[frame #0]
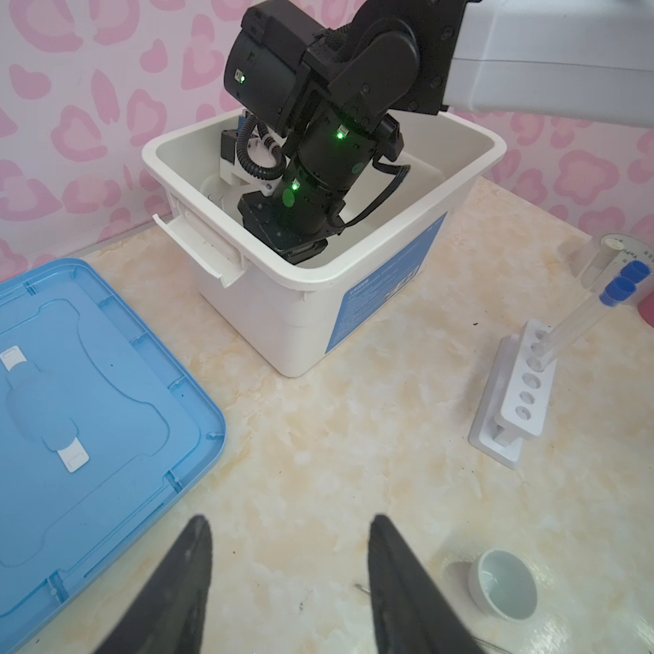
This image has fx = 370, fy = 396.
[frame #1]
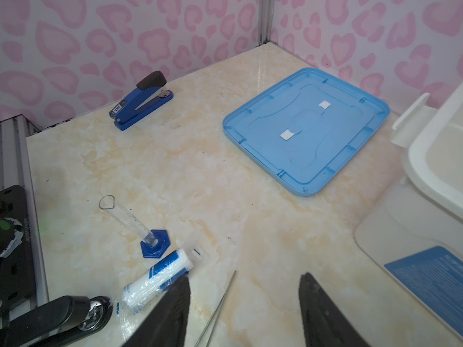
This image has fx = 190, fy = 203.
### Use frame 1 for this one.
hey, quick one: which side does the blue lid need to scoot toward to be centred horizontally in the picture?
left

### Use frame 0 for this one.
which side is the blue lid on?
left

